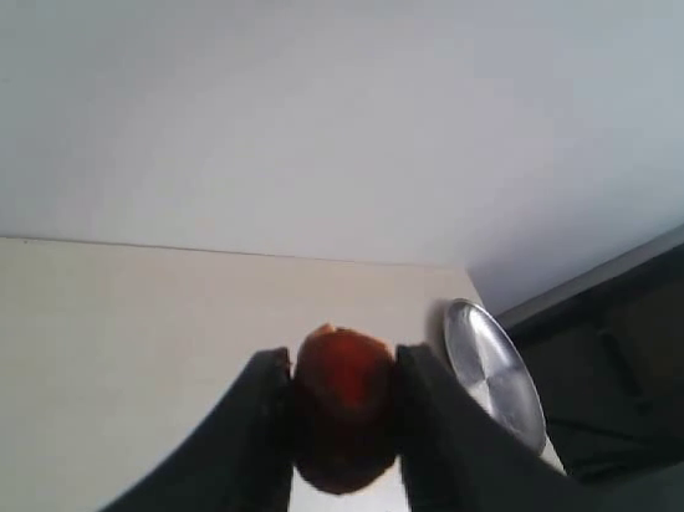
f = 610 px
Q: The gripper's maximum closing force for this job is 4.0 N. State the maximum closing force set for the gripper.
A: 4.0 N
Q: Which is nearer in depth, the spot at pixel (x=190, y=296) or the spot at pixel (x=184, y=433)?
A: spot at pixel (x=184, y=433)
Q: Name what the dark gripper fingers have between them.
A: A dark red, rounded object
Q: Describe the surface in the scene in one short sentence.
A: It is a plain, pale tabletop against a light wall.
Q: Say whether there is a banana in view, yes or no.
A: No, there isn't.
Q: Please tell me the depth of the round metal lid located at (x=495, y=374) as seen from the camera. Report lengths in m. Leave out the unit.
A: 0.786
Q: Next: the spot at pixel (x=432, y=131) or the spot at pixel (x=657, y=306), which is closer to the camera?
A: spot at pixel (x=432, y=131)
